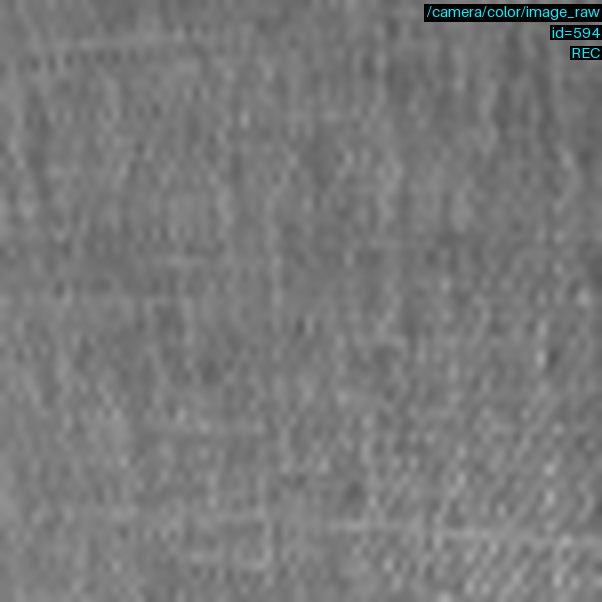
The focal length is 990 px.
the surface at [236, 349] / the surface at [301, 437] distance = 0.031m
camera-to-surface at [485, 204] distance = 0.312m
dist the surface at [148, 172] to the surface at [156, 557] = 0.107m
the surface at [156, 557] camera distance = 0.353m
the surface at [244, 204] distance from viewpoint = 0.317m
